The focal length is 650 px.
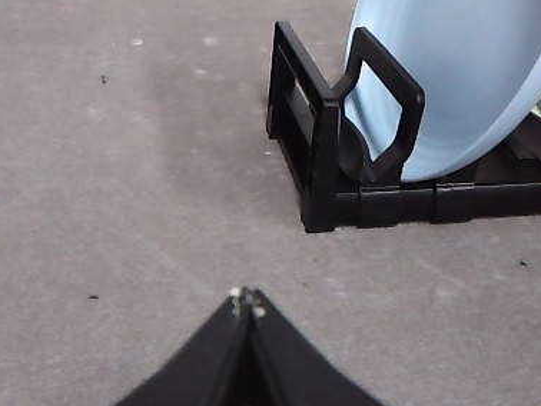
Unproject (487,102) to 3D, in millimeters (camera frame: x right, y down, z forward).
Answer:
(110, -51, 333)

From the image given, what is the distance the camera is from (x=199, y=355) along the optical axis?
0.10 m

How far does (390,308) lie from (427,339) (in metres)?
0.02

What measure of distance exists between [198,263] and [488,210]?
0.546 ft

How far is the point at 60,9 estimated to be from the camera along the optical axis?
619mm

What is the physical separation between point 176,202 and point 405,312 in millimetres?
140

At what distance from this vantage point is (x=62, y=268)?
313 millimetres

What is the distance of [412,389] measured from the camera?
0.27 m

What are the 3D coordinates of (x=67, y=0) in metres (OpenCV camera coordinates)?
(-0.203, -0.203, 0.640)

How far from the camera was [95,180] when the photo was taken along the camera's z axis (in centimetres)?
37.9

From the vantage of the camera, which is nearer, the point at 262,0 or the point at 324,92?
the point at 324,92

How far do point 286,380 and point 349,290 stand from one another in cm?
22.6

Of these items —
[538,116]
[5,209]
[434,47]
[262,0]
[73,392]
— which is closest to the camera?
[73,392]

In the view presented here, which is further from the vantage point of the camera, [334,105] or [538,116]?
[538,116]

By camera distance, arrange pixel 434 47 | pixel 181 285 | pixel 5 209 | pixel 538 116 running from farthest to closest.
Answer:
pixel 538 116, pixel 434 47, pixel 5 209, pixel 181 285

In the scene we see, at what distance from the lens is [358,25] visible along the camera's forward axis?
1.443ft

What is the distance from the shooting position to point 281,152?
0.42 metres

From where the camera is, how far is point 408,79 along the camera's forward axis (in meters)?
0.34

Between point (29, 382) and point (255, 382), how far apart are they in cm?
18.0

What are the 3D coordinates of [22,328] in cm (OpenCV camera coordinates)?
(-10.7, 5.4, 27.9)

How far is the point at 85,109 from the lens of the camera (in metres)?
0.45

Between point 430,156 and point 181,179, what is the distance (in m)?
0.14

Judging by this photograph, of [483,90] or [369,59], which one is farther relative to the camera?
[369,59]
